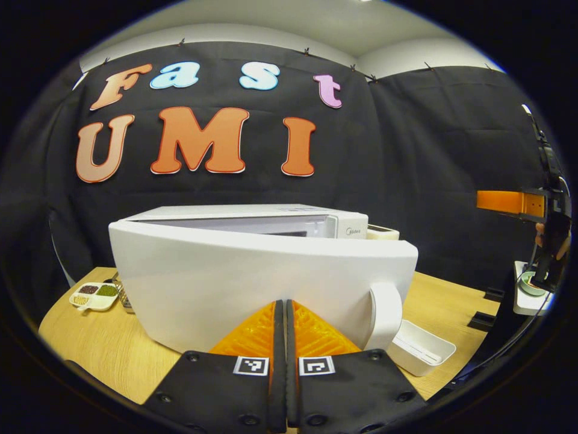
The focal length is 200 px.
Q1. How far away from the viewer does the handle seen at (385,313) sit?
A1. Approx. 11.2 centimetres.

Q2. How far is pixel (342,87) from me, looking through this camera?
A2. Approx. 88.6 centimetres.

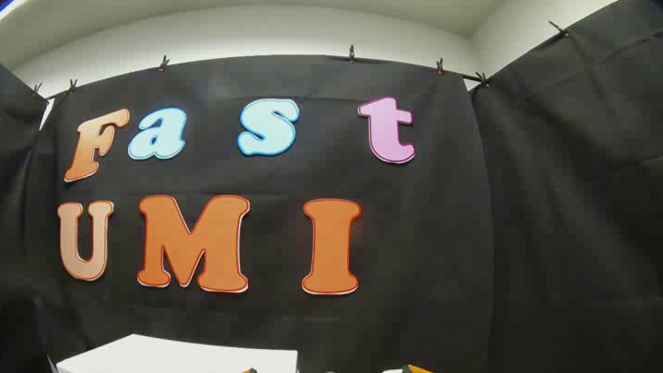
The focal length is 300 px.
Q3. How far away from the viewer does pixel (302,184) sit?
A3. Approx. 86.4 centimetres.

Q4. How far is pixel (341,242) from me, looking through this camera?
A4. Approx. 81.8 centimetres.

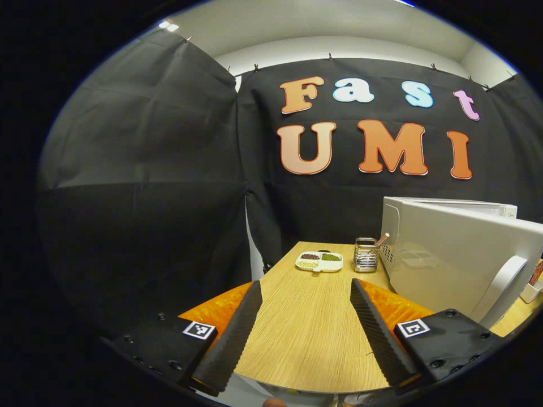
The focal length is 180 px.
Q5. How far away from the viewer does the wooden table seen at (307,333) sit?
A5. Approx. 23.9 centimetres.

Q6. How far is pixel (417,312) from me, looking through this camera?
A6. Approx. 6.1 centimetres.

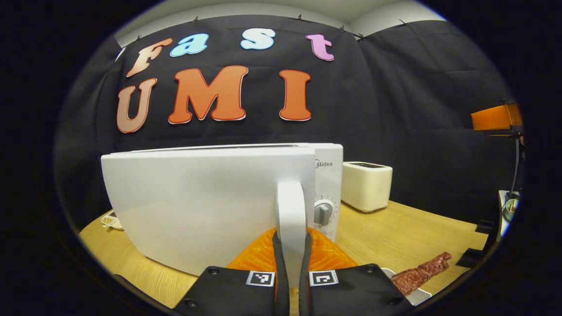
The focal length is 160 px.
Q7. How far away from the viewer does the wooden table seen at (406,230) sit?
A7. Approx. 25.6 centimetres.

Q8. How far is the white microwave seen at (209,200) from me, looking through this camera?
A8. Approx. 12.7 centimetres.

